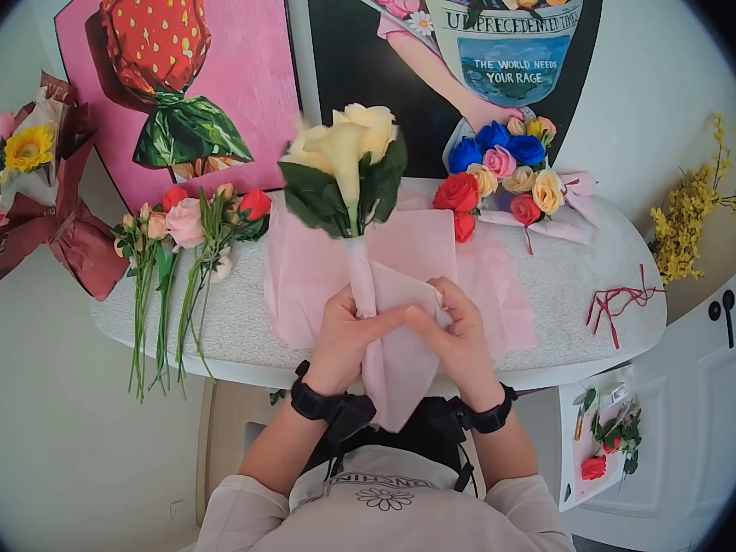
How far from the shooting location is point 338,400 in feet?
0.944

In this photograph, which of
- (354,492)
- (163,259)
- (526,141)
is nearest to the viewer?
(354,492)

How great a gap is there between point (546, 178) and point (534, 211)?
0.061 m

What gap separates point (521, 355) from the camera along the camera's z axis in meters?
0.355

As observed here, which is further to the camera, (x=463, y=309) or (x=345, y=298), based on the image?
(x=345, y=298)

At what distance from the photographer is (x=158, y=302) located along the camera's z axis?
15.45 inches

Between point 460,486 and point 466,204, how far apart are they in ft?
1.615

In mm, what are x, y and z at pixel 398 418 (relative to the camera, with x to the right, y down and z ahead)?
(42, 185, 334)

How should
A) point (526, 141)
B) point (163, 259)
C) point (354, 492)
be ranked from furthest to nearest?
point (163, 259) > point (526, 141) > point (354, 492)

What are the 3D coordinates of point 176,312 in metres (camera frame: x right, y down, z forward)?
(-0.314, 0.060, 0.385)

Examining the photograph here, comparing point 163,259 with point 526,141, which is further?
point 163,259

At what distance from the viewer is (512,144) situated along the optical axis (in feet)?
1.256

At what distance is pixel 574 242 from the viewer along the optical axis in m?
0.455

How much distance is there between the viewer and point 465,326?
0.251 metres

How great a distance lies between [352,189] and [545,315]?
359 millimetres

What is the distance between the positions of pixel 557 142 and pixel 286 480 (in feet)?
2.307

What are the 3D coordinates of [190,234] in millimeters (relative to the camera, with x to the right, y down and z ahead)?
(-284, -68, 387)

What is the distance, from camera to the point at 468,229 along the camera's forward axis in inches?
16.54

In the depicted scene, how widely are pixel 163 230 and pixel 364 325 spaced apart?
0.380 metres

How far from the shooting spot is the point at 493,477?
28.9cm

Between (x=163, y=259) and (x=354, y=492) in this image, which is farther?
(x=163, y=259)

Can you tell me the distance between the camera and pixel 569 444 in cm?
52.9

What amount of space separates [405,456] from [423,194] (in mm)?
483
